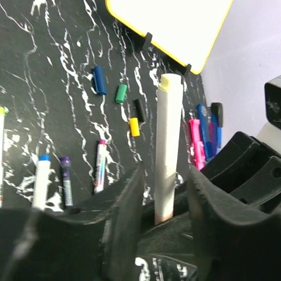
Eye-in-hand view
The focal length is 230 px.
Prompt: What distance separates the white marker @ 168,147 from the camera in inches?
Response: It's about 5.1 inches away.

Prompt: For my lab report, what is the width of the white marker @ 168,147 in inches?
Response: My estimate is 0.5 inches.

